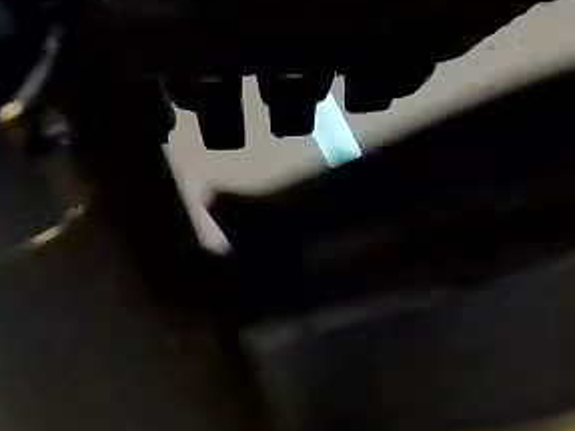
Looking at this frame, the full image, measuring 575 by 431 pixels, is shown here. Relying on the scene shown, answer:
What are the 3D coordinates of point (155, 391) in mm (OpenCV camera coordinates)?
(-16, 21, 68)

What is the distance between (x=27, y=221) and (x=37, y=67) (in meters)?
0.01

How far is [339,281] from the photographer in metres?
0.15

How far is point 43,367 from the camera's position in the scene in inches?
2.44

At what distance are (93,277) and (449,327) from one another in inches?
2.93

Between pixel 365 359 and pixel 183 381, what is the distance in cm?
5.4

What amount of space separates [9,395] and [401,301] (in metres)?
0.07

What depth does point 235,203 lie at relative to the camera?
0.17m

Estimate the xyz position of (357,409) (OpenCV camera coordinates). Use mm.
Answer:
(14, 39, 120)

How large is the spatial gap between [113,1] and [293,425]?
9.1 cm

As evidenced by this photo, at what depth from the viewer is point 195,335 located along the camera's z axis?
0.07m

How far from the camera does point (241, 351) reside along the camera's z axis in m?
0.08

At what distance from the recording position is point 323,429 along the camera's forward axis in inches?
4.75

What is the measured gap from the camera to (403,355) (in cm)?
11.6

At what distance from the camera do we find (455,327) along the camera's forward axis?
0.11 meters

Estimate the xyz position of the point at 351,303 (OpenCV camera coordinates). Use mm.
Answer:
(12, 17, 116)

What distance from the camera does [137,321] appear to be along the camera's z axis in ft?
0.21
